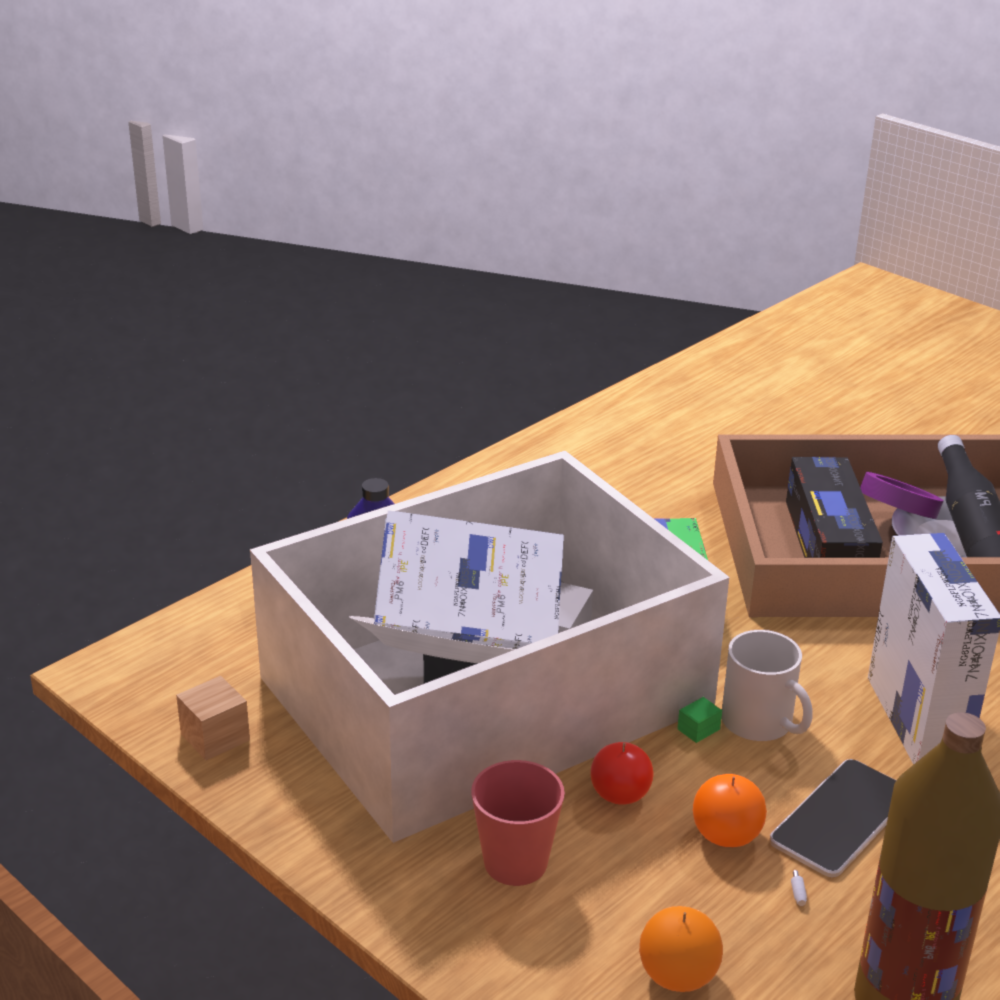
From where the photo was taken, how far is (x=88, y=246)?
4.44m

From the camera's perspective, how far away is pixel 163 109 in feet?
14.38

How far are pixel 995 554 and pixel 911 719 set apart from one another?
312mm

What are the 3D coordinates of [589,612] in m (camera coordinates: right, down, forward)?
(0.102, 0.129, 1.828)

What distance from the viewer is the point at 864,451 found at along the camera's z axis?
2.09 metres

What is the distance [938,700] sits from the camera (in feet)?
5.26

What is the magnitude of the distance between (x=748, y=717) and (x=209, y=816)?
0.56 meters

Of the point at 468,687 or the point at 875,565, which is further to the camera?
the point at 875,565

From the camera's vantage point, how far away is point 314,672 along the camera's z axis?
1.61m

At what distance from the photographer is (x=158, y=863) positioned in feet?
8.03

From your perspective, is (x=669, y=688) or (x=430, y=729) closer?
(x=430, y=729)

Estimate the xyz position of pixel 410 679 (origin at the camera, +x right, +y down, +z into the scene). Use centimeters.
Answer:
(-9.9, 19.8, 176.0)

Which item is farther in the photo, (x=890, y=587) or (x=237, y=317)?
(x=237, y=317)

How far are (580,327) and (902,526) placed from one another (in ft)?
6.94

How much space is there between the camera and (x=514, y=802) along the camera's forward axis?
1534mm

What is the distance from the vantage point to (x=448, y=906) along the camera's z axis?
58.35 inches

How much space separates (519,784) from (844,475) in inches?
27.85
